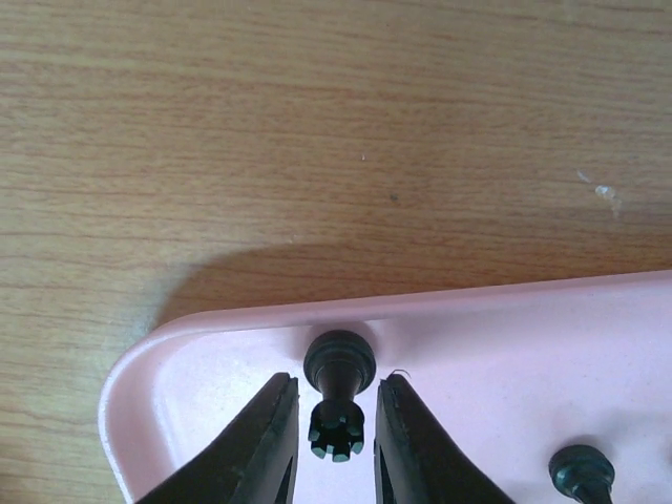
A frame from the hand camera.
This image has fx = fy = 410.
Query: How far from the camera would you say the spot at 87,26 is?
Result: about 0.081 m
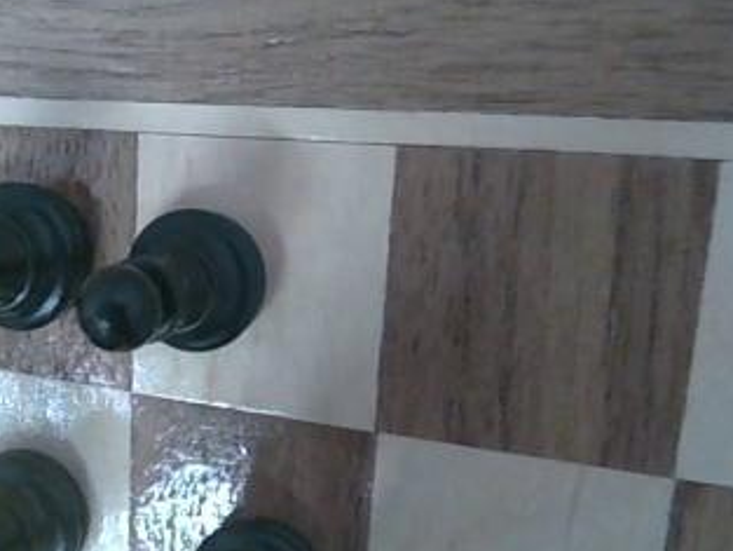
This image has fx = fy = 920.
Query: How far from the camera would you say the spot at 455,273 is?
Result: about 0.096 m
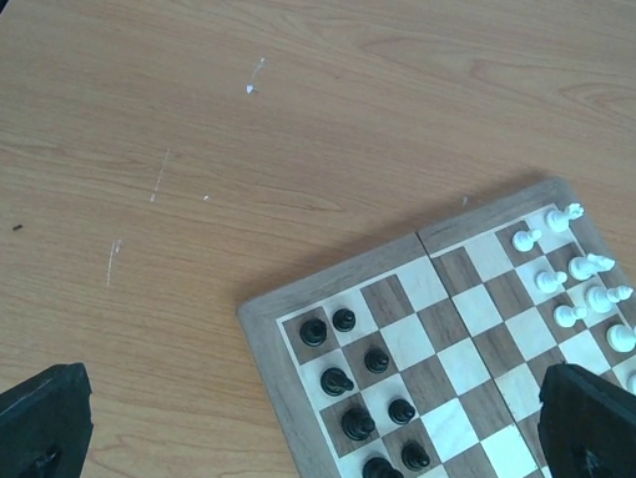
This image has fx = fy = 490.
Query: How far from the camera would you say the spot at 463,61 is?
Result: about 0.457 m
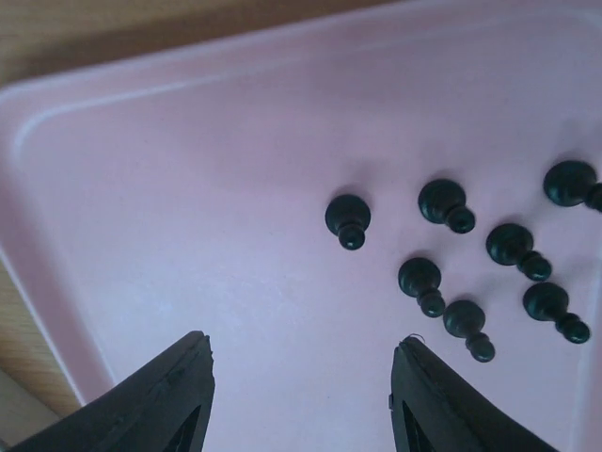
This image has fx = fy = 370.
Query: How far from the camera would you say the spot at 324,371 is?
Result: about 0.160 m
